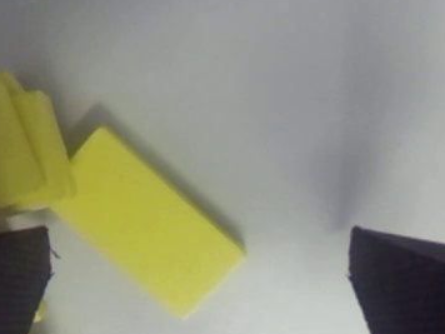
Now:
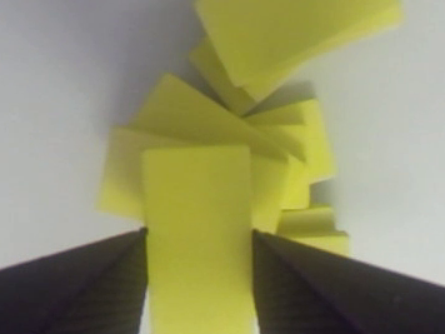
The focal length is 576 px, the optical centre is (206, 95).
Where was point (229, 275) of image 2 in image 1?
out of view
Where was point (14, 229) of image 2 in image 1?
out of view
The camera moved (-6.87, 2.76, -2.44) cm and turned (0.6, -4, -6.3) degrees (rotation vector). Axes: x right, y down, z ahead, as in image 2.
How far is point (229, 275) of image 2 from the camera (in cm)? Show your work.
Same point in image 1: out of view, so can't triangulate
Depth by eye ≈ 12.7 cm
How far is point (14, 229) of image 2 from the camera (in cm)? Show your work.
Same point in image 1: out of view, so can't triangulate
Depth by eye ≈ 15.7 cm
